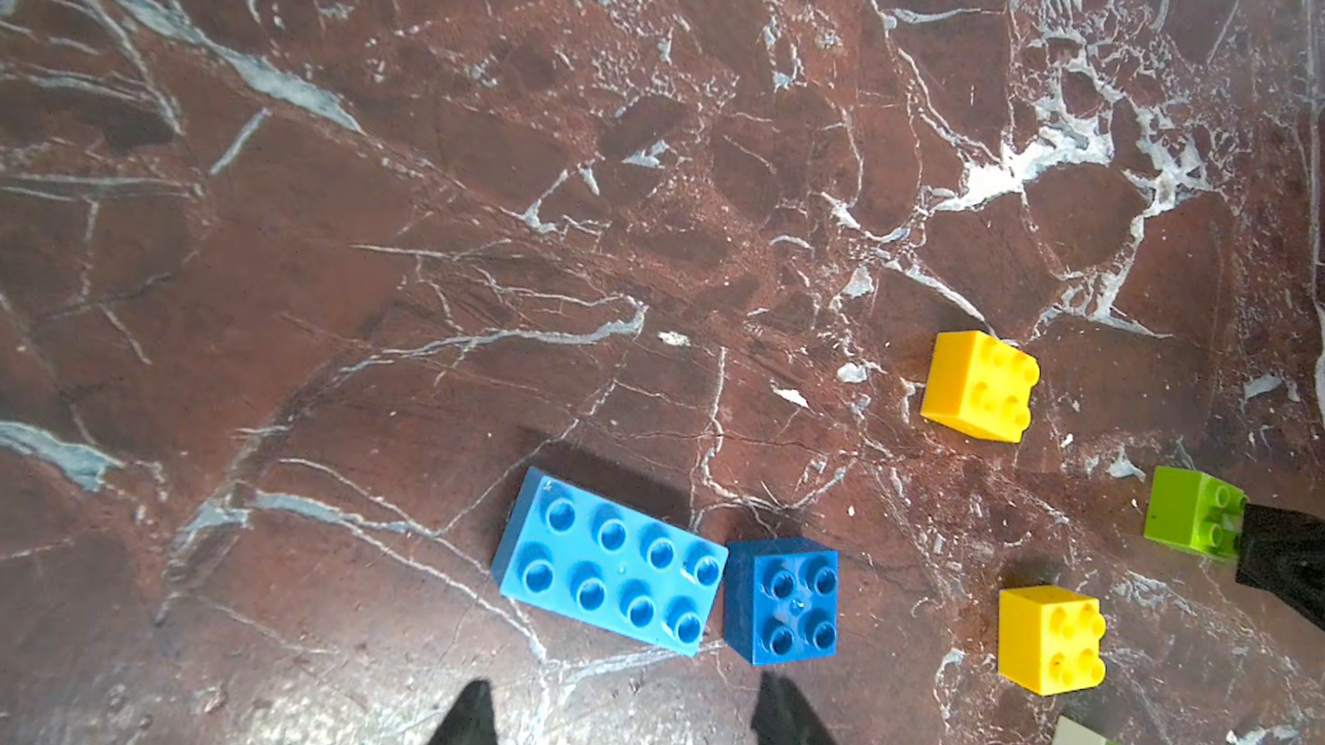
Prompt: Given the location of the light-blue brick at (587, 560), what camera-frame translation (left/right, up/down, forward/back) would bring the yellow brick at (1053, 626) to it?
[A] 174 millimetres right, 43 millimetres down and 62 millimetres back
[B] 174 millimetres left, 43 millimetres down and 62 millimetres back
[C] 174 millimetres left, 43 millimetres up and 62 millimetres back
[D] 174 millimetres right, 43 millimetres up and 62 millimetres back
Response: C

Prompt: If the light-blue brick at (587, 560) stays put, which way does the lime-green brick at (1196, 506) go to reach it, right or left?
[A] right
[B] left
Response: B

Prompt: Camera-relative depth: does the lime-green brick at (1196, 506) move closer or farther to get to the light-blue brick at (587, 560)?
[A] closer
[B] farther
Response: A

